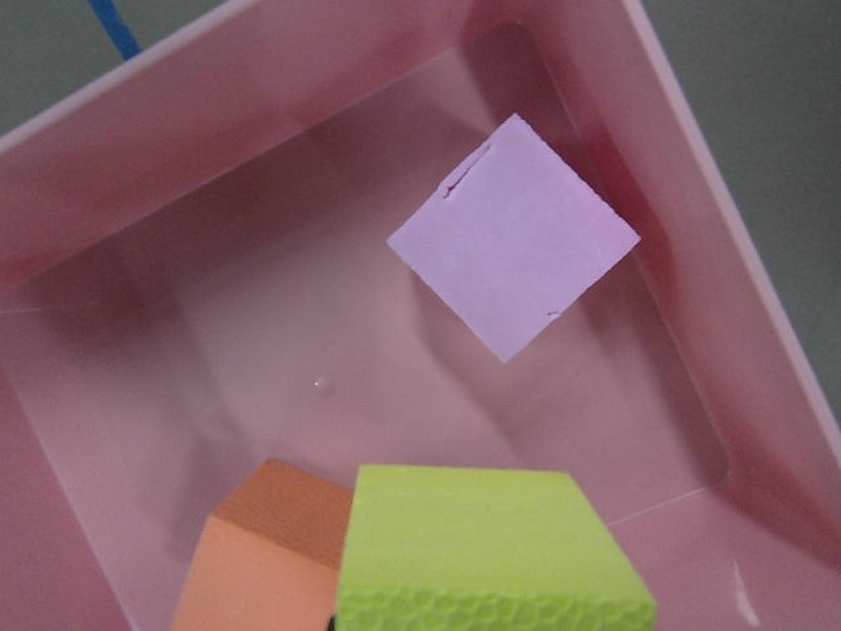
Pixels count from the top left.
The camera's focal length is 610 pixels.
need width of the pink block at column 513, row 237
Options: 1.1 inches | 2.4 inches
2.4 inches
